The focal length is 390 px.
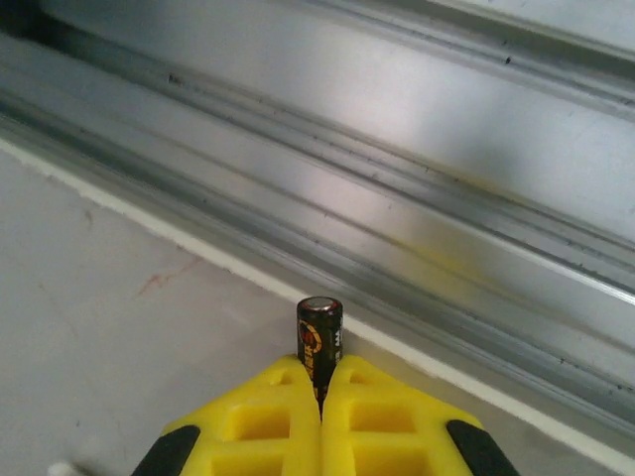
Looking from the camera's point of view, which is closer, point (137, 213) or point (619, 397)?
point (619, 397)

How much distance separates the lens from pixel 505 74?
0.07 meters

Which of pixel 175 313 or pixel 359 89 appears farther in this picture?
pixel 175 313

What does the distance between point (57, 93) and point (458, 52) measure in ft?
0.35

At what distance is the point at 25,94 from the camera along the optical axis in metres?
0.11

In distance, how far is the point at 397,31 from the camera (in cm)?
7.8

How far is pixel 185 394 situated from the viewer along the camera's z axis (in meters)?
0.11

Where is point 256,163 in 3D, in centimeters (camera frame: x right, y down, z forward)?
(-1.4, -1.7, 9.1)

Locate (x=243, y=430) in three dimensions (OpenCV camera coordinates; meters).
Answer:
(-0.013, 0.035, 0.070)

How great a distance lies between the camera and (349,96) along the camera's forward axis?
83 millimetres

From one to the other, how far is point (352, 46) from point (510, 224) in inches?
1.92

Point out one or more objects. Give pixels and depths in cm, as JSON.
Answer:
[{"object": "dark battery", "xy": [319, 335], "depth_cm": 8.3}]

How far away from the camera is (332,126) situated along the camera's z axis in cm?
8.6

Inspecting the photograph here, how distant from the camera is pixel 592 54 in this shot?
0.232ft

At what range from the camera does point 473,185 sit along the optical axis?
0.262 feet

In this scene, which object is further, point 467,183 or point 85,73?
point 85,73

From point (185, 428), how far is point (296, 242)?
0.05m

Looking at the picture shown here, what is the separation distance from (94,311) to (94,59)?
0.07m
